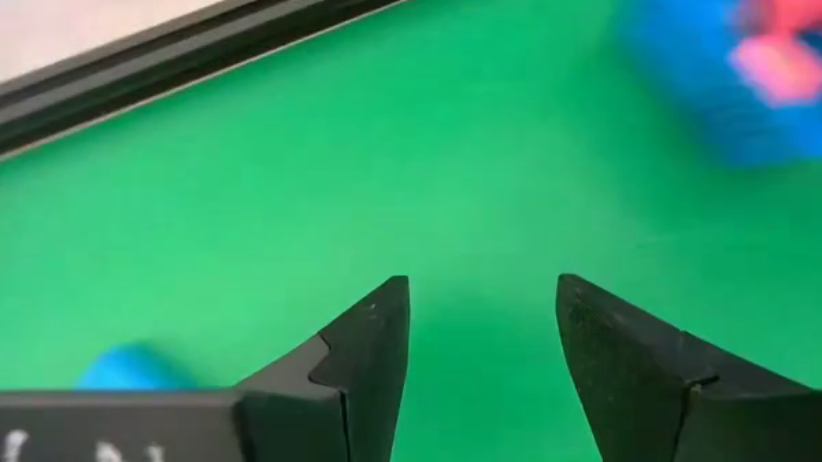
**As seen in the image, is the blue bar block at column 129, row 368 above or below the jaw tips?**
below

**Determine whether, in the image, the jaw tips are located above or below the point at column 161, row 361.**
above

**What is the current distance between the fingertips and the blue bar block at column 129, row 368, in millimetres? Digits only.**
141

